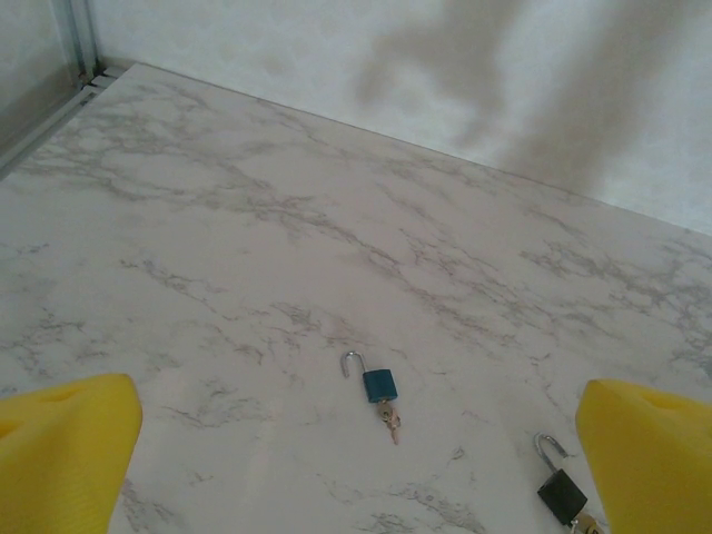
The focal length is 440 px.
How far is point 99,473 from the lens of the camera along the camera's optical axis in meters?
0.083

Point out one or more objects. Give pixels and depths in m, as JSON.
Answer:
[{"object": "marbled table", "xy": [224, 223], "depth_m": 0.449}, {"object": "blue padlock", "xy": [378, 385], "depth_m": 0.363}]

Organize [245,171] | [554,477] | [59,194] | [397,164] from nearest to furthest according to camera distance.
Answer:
[554,477] → [59,194] → [245,171] → [397,164]

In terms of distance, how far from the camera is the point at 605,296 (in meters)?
0.521

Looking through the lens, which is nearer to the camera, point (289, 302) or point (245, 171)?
point (289, 302)

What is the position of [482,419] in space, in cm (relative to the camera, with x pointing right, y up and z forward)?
(11.1, -13.4, 37.7)

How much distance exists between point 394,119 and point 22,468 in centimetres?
60.1

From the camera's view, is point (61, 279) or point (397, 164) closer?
point (61, 279)

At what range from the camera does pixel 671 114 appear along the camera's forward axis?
54.8 cm

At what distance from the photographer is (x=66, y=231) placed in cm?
39.7

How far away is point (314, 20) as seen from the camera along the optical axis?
1.729ft

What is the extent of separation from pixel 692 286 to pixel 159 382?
65.4 centimetres

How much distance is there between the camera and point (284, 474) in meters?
0.311

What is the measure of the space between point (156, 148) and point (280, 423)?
347 millimetres

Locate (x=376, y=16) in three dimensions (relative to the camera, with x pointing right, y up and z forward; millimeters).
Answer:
(26, 295, 512)

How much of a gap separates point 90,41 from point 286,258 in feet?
1.403

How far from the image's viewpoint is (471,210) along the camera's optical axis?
0.565m

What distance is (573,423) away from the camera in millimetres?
397
